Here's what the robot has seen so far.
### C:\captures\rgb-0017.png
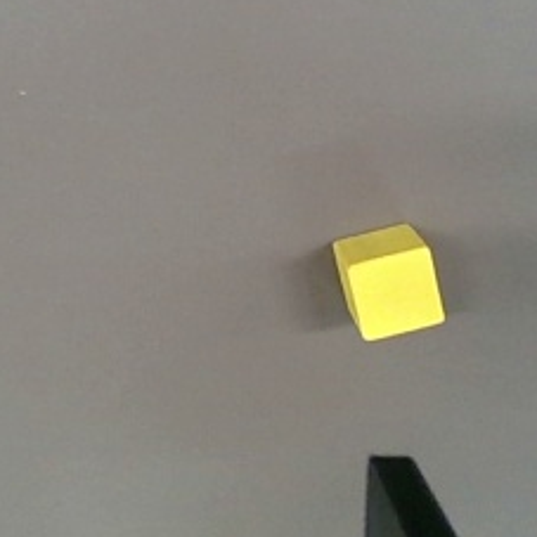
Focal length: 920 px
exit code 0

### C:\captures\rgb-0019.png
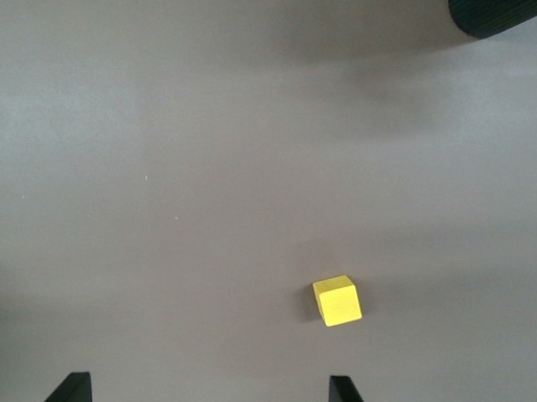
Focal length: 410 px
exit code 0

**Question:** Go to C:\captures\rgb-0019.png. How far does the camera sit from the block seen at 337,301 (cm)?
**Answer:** 53.7

